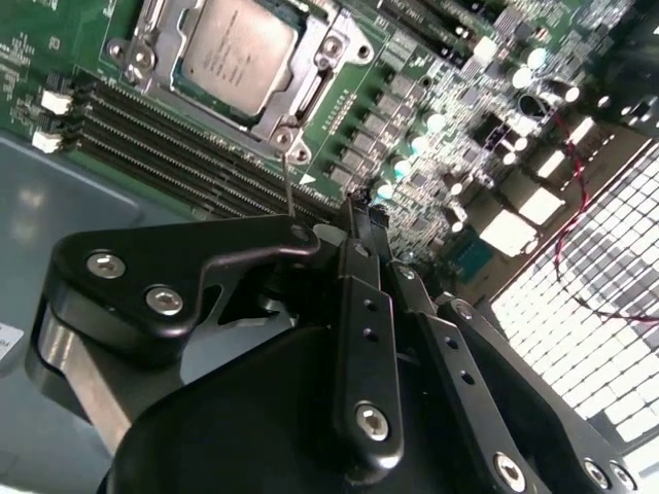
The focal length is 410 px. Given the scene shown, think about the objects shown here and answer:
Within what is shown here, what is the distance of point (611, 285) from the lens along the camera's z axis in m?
0.154

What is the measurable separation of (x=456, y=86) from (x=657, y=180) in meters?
0.090

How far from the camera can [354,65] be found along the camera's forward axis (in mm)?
184

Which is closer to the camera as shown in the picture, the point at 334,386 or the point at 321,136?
the point at 334,386

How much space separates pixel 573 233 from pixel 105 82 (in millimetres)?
224

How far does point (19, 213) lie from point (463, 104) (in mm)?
202

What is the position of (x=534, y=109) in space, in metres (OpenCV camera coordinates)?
(0.093, -0.061, 0.182)

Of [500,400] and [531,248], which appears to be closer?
[500,400]

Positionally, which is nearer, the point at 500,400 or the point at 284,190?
the point at 500,400

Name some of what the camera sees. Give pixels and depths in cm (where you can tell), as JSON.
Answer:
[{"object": "cpu cover", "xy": [310, 81], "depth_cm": 18.2}, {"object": "thin wire locking lever", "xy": [288, 185]}]

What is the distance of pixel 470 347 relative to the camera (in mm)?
107

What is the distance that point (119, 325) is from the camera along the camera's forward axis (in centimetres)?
6.6

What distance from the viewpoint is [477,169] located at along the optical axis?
209 mm

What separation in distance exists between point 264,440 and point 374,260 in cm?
6.8

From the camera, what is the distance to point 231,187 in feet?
0.698

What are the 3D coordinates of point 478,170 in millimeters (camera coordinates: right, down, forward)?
(77, -39, 210)

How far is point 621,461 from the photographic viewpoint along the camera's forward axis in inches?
3.23

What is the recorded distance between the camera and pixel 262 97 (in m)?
0.184
